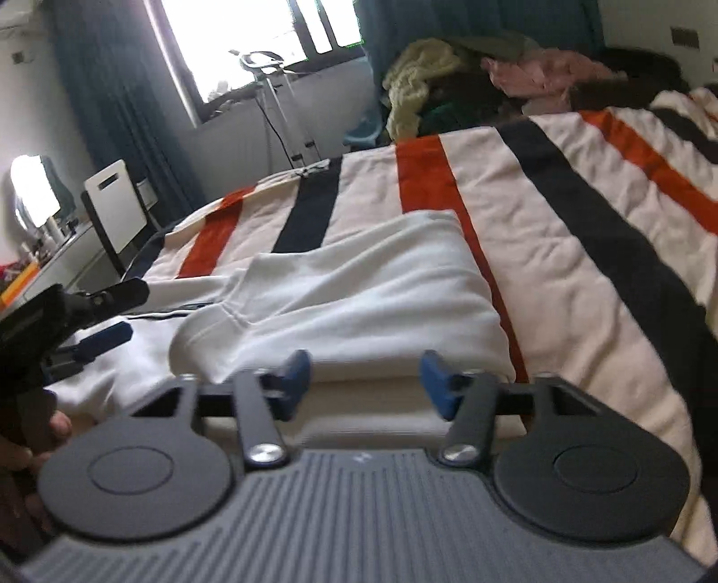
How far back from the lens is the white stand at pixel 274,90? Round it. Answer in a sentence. The white stand at pixel 274,90 lies at roughly 143 cm from the camera.
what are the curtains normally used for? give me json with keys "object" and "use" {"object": "curtains", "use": "covering a window to block light and give privacy"}
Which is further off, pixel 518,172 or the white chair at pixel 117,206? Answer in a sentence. Of pixel 518,172 and the white chair at pixel 117,206, the one farther from the camera is the white chair at pixel 117,206.
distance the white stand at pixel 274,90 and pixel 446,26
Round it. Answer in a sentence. Going straight from the white stand at pixel 274,90 to pixel 446,26 covers 93 cm.
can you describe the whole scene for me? it's a bedroom with a bed covered in wide cream, red and dark stripes, and some folded white clothing lies on it. behind the bed there's a bright window with blue curtains, a pile of clothes or fabric, and a lit mirror off to the left. a dark gripper fills the bottom of the view, and part of a hand shows at the left edge.
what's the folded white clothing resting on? it's lying on top of the striped bedding.
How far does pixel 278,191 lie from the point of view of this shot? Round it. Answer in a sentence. From the look of it, pixel 278,191 is 67 cm from the camera.
